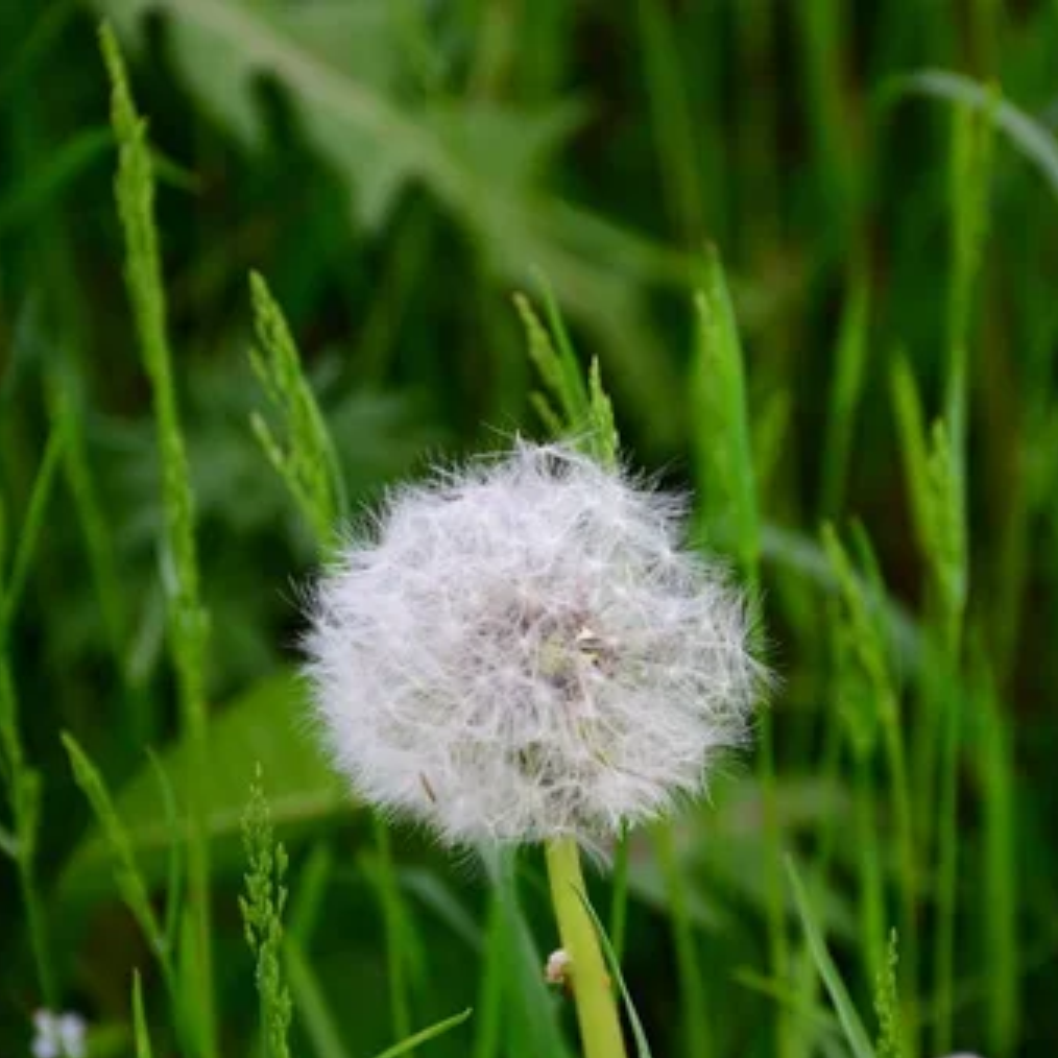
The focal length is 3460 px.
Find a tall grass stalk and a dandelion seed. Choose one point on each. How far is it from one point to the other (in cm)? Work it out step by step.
Tall grass stalk: at (176, 590), depth ~ 39.6 cm
Dandelion seed: at (530, 652), depth ~ 33.4 cm
Offset in the image plane ~ 4.5 cm
Depth offset = 39.6 - 33.4 = 6.2 cm
Total distance = sqrt(offset in the image plane**2 + depth offset**2) = sqrt(4.5**2 + 6.2**2) = 7.7 cm
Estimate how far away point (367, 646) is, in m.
0.35
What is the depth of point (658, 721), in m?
0.34
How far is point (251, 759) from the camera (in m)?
0.47
